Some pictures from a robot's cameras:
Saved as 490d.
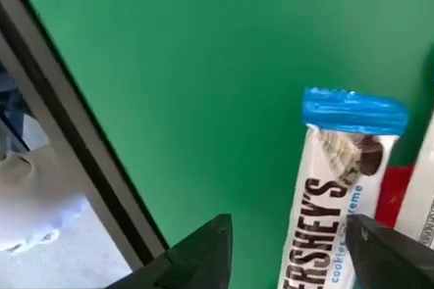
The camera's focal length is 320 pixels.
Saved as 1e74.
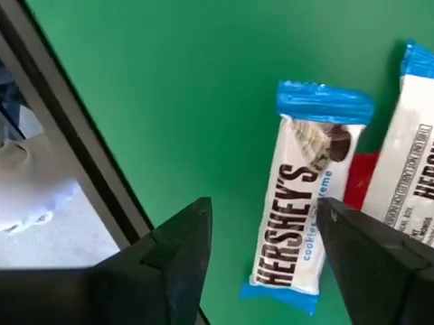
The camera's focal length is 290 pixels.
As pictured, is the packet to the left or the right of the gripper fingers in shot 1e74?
right
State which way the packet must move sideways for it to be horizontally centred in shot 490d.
left
